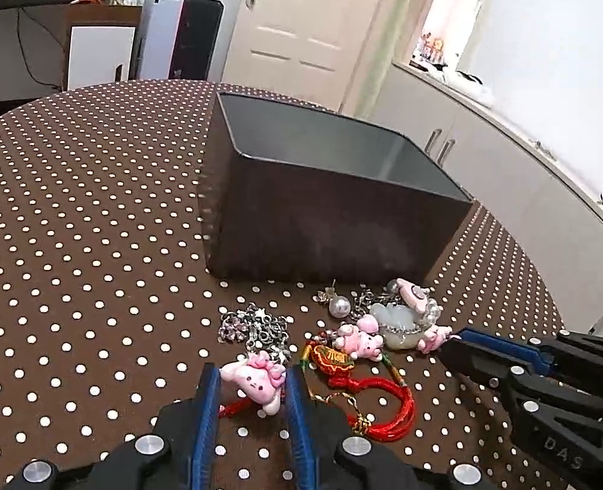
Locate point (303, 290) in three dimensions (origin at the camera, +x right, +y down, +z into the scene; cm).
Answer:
(0.1, 2.5, 20.0)

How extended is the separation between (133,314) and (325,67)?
238.2 cm

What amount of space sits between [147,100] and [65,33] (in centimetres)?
124.7

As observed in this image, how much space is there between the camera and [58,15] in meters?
1.39

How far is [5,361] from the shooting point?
106 mm

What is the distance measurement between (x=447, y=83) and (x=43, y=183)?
135.0cm

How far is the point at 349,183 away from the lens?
17.1cm

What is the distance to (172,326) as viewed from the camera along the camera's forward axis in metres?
0.15

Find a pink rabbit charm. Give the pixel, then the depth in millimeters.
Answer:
(257, 386), 108 millimeters

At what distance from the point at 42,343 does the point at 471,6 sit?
17.063ft

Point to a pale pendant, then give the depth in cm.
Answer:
(398,326), 19.0 cm

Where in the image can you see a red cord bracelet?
(383, 406)

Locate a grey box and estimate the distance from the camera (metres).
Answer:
(330, 231), 0.188 metres

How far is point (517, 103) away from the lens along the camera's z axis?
1.31m

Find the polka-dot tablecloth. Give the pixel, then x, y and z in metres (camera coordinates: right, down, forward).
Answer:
(40, 258), at (-0.130, 0.004, 0.152)

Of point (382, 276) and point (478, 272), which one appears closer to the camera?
point (382, 276)

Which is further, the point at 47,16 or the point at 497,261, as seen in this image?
the point at 47,16

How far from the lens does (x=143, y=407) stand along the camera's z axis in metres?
0.12

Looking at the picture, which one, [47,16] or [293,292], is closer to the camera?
[293,292]

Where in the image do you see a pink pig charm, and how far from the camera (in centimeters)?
(362,341), 17.0 centimeters

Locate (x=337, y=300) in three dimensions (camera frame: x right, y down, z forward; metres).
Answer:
(0.019, 0.028, 0.190)

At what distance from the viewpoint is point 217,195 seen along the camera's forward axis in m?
0.18

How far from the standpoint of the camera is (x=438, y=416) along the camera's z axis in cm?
16.1
